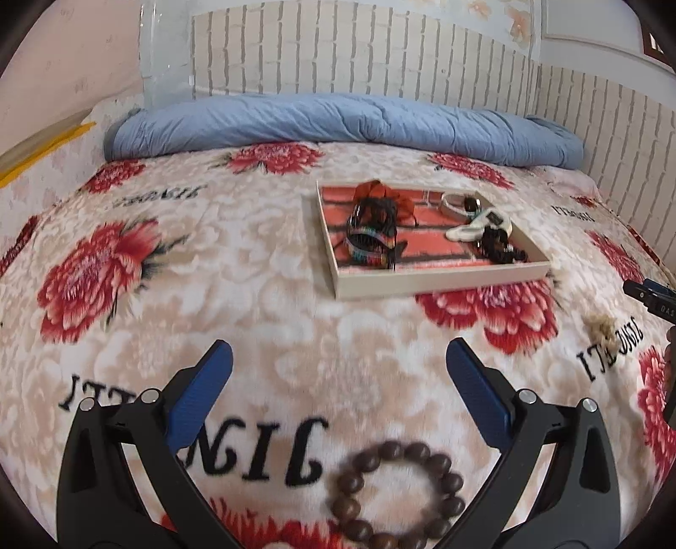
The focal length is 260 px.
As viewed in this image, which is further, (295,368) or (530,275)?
(530,275)

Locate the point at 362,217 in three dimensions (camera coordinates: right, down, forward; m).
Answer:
(0.034, -0.071, 0.353)

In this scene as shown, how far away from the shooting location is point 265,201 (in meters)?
0.42

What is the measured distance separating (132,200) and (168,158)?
1.040ft

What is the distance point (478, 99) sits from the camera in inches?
39.82

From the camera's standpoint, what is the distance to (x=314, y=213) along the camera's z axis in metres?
0.39

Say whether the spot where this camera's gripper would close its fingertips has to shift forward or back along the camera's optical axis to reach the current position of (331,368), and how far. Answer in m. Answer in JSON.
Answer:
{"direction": "forward", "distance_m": 0.080}

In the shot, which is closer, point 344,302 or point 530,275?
point 344,302

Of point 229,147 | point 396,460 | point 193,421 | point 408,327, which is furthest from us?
point 229,147

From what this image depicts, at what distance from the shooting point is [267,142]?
71.0cm

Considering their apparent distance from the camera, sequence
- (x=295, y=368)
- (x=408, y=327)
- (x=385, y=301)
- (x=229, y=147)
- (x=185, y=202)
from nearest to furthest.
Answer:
(x=295, y=368) → (x=408, y=327) → (x=385, y=301) → (x=185, y=202) → (x=229, y=147)

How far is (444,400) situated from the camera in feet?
0.62

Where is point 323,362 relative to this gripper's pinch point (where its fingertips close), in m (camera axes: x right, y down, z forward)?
(-0.012, 0.046, 0.083)

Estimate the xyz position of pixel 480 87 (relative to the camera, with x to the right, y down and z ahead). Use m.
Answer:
(0.745, -0.949, 0.963)

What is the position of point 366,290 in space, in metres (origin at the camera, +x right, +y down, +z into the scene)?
(0.028, 0.022, 0.262)

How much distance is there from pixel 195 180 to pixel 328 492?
60.2 cm

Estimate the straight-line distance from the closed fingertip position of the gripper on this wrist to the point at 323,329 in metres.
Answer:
0.11

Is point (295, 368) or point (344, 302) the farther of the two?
point (344, 302)

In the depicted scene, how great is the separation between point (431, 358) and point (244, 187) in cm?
43.4

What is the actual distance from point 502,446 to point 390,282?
208 millimetres

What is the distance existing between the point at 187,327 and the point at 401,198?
1.121 ft

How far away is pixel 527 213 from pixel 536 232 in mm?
90

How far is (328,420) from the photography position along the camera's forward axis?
0.17 m

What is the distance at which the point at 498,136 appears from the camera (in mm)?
749

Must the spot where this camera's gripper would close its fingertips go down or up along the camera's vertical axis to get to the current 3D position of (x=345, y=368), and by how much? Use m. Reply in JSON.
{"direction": "down", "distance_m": 0.050}

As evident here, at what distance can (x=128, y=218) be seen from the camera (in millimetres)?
371

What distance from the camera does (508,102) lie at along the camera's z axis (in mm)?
1002
